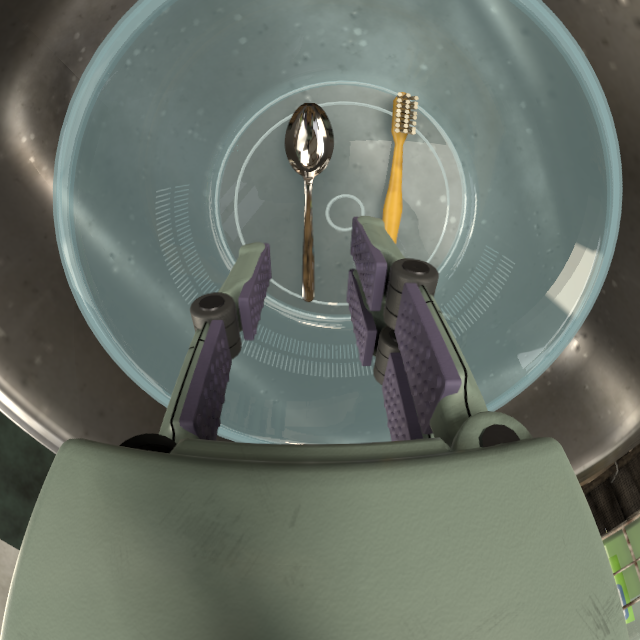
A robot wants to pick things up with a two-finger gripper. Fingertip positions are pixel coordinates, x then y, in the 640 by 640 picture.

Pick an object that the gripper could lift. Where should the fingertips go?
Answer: [[286, 211], [328, 209]]

